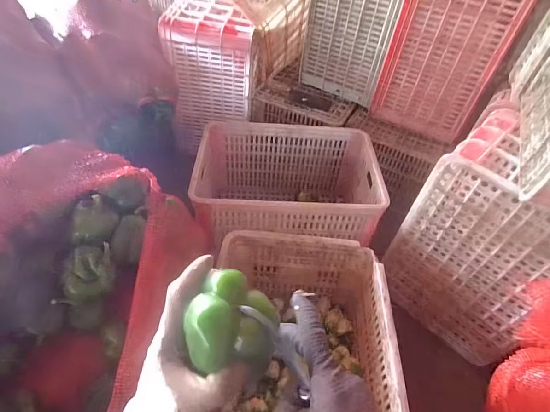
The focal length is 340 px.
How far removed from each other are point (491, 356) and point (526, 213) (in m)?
0.413

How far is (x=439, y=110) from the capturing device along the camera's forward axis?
1.026 meters

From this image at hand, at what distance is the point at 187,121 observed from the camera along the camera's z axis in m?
1.221

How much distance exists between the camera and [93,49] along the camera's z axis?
0.889m

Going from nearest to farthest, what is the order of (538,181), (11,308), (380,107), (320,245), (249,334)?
(249,334) → (538,181) → (11,308) → (320,245) → (380,107)

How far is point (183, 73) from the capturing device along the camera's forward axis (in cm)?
110.1

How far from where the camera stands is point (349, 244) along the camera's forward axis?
2.519 ft

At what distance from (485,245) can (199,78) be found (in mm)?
944

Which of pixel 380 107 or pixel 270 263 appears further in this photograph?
pixel 380 107

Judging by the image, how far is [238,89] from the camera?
1136 millimetres

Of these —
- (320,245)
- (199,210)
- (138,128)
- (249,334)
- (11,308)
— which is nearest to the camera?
(249,334)

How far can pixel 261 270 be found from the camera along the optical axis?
86.4 centimetres

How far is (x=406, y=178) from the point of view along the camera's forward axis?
1.098 meters

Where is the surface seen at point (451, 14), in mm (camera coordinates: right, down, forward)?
(452, -492, 869)

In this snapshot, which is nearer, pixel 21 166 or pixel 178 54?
pixel 21 166

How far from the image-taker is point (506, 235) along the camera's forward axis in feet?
2.165

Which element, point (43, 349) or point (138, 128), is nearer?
point (43, 349)

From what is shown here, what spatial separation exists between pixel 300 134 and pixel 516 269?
686mm

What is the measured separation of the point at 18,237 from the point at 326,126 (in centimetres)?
86.9

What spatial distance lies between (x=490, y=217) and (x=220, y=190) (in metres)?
0.815

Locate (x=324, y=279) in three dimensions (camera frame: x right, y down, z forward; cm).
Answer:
(12.7, 18.8, 86.9)

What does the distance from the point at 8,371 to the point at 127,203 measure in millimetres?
344

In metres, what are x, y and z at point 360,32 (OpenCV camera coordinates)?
(0.258, -0.521, 1.021)
